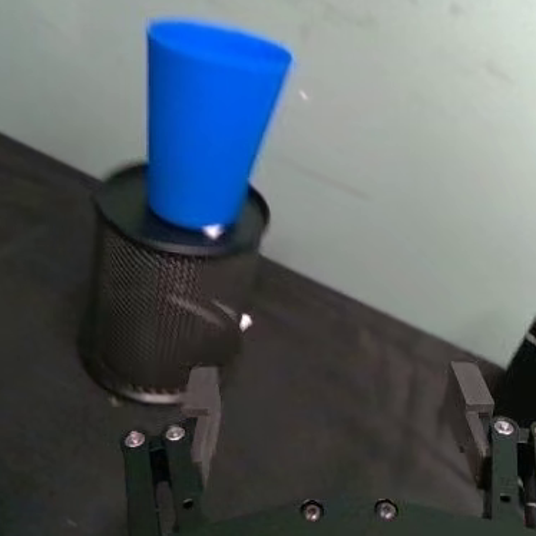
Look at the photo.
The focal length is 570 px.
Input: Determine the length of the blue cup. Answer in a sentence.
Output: A ruler laid along the blue cup would read about 0.09 m.
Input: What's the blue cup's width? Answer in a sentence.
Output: In reality, the blue cup is 0.05 m wide.
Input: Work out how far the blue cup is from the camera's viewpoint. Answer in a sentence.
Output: The estimated depth of the blue cup from the camera is 0.22 m.
